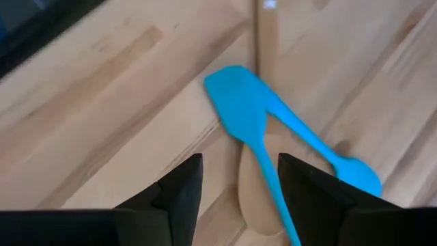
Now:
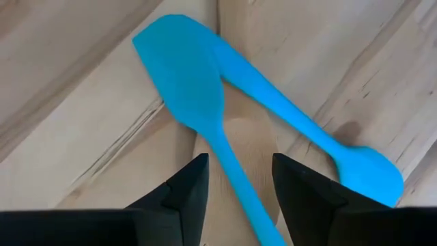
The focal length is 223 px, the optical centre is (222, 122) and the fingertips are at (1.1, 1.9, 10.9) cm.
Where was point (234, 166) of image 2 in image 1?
[270, 167]
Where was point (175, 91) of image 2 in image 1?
[231, 115]
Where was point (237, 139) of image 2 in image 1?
[271, 148]
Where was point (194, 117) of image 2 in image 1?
[244, 131]
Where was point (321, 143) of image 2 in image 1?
[324, 153]
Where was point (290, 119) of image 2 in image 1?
[305, 135]
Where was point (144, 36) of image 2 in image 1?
[213, 80]
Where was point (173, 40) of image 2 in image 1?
[233, 81]
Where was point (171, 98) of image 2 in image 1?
[228, 116]
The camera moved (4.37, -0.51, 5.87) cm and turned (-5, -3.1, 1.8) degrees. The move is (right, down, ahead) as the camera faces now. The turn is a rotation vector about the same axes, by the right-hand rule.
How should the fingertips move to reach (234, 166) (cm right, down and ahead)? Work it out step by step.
Match in image 1: (270, 167)
Lens distortion: small
Without the rotation = (270, 167) rotated by (5, 3.1, -1.8) degrees = (283, 146)
Disparity in x = 283 - 234 = 49 px
Pixels from centre = 283 - 222 = 61 px
Depth = (focal length * move right - pixels from centre * move ahead) / disparity = (223 * 4.37 - 61 * 5.87) / 49 = (974.51 - 358.07) / 49 = 616.44 / 49 = 12.6 cm
Right of the camera = (x - centre x) * depth / focal length = (234 - 222) * 12.6 / 223 = 0.7 cm
Down from the camera = (y - centre y) * depth / focal length = (166 - 122) * 12.6 / 223 = 2.5 cm
From the fingertips = (right, down, depth) - fingertips = (0.7, 2.5, 12.6) - (1.1, 1.9, 10.9) = (-0.4, 0.6, 1.7) cm
Between the fingers? maybe
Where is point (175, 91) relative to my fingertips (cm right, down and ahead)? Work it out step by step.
Match in image 1: (231, 115)
Lens distortion: small
Without the rotation = (231, 115) rotated by (5, 3.1, -1.8) degrees = (243, 95)
Disparity in x = 243 - 175 = 68 px
Pixels from centre = 243 - 222 = 21 px
Depth = (focal length * move right - pixels from centre * move ahead) / disparity = (223 * 4.37 - 21 * 5.87) / 68 = (974.51 - 123.27) / 68 = 851.24 / 68 = 12.5 cm
Right of the camera = (x - centre x) * depth / focal length = (175 - 222) * 12.5 / 223 = -2.6 cm
Down from the camera = (y - centre y) * depth / focal length = (91 - 122) * 12.5 / 223 = -1.7 cm
From the fingertips = (right, down, depth) - fingertips = (-2.6, -1.7, 12.5) - (1.1, 1.9, 10.9) = (-3.7, -3.6, 1.6) cm
Between the fingers? no
